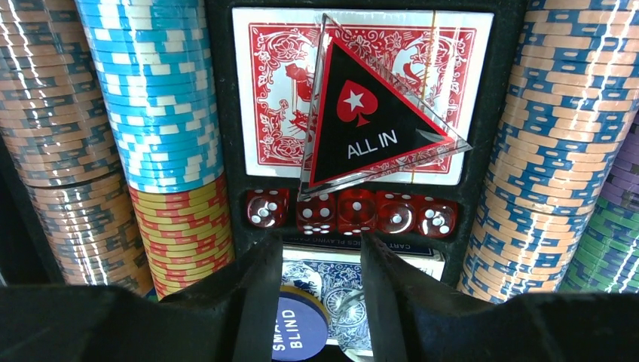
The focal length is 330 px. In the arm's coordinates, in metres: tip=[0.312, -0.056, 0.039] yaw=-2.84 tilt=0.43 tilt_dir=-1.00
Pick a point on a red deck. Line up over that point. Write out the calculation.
Red deck: at (272, 68)
Where the gripper would land: (323, 235)
Error right in the picture ≈ -0.018 m
Error up in the picture ≈ 0.075 m
Picture right, in the arm's axes = (cos(yaw), sin(yaw)) = (cos(-2.84), sin(-2.84)) = (-0.955, -0.297)
Picture up, in the arm's axes = (-sin(yaw), cos(yaw)) = (0.297, -0.955)
Move = error right · picture right + error up · picture up = -0.018 · (-0.955, -0.297) + 0.075 · (0.297, -0.955) = (0.039, -0.066) m
Target = tip + move = (0.312, -0.056) + (0.039, -0.066) = (0.351, -0.122) m
Length of the move = √(0.039² + (-0.066)²) = 0.077 m
Lined up before moving (within 0.02 m)? 0.077 ≥ 0.02, so no
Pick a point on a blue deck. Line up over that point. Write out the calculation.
Blue deck: at (339, 275)
Where the gripper would land: (323, 235)
Error right in the picture ≈ 0.008 m
Error up in the picture ≈ -0.020 m
Picture right, in the arm's axes = (cos(yaw), sin(yaw)) = (cos(-2.84), sin(-2.84)) = (-0.955, -0.297)
Picture up, in the arm's axes = (-sin(yaw), cos(yaw)) = (0.297, -0.955)
Move = error right · picture right + error up · picture up = 0.008 · (-0.955, -0.297) + (-0.020) · (0.297, -0.955) = (-0.014, 0.017) m
Target = tip + move = (0.312, -0.056) + (-0.014, 0.017) = (0.298, -0.039) m
Length of the move = √((-0.014)² + 0.017²) = 0.022 m
Lined up before moving (within 0.02 m)? 0.022 ≥ 0.02, so no
